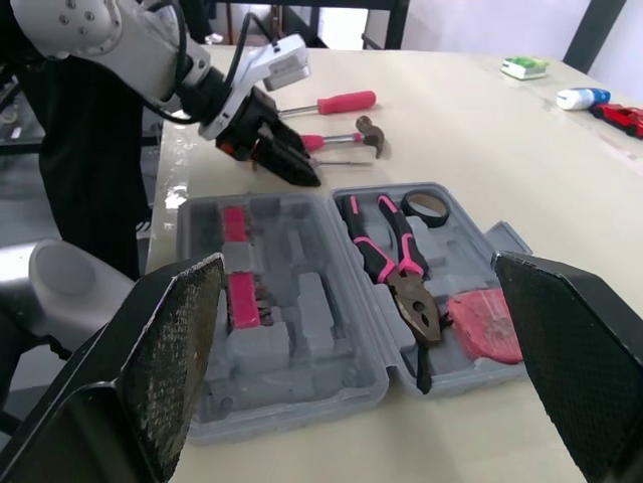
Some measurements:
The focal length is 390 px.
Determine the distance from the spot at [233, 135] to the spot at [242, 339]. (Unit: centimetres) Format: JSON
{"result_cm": 19.6}
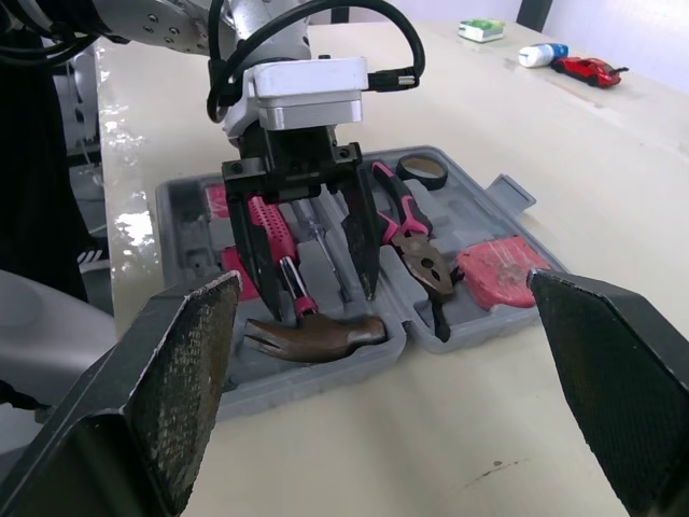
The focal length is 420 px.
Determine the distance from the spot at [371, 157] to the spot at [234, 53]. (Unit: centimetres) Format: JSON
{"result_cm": 17.0}
